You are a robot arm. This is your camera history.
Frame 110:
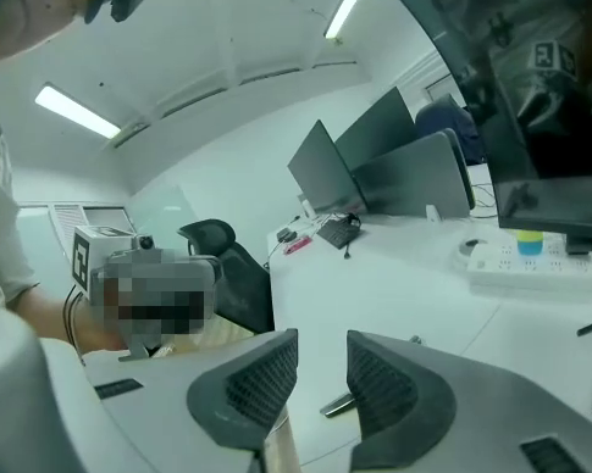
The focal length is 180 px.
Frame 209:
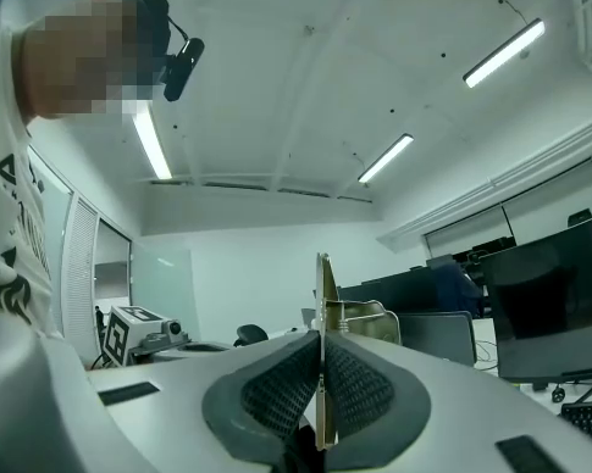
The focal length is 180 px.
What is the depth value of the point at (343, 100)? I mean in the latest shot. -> approx. 2.15 meters
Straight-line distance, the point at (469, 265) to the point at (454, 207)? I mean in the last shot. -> approx. 1.08 meters
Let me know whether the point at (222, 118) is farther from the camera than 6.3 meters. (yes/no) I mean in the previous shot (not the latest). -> no
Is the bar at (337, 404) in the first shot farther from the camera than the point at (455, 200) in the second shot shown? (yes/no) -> no
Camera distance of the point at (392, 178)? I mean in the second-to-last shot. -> approx. 0.58 meters
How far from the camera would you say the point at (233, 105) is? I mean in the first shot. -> approx. 2.79 meters
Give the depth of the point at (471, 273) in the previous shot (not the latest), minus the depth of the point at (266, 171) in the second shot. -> -3.30 meters
